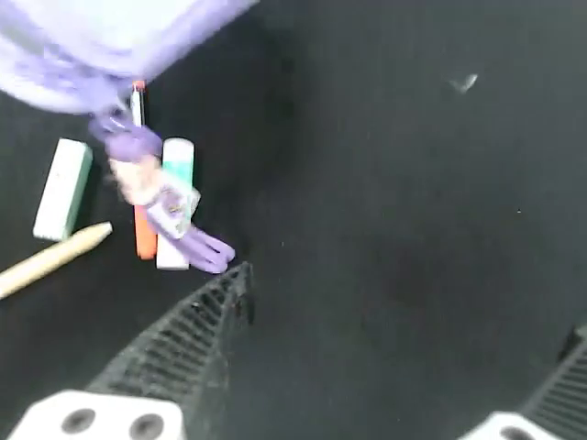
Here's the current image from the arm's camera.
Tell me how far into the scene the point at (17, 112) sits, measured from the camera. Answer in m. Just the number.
0.274
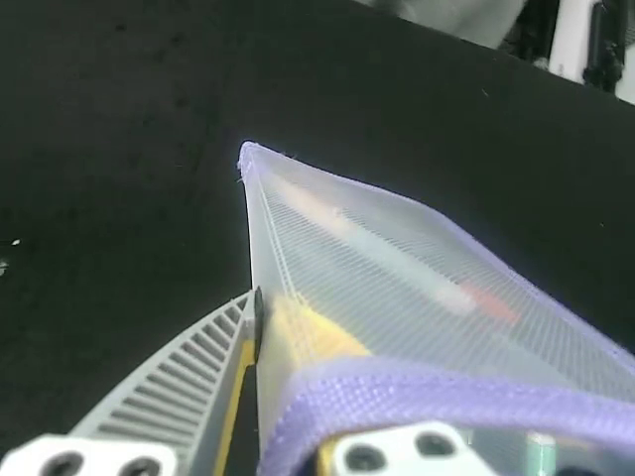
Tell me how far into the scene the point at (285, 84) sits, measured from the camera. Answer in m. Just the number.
0.345
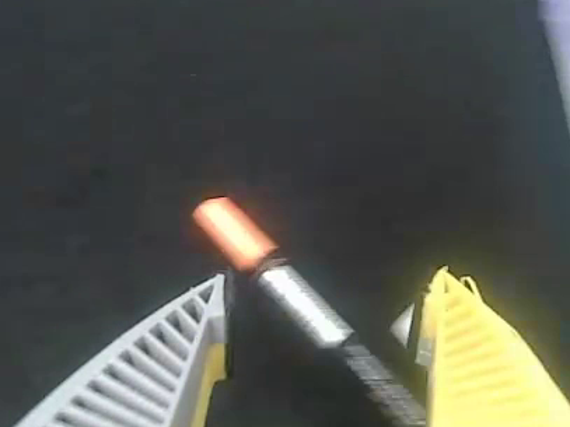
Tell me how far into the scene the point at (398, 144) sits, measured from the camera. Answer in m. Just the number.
0.242
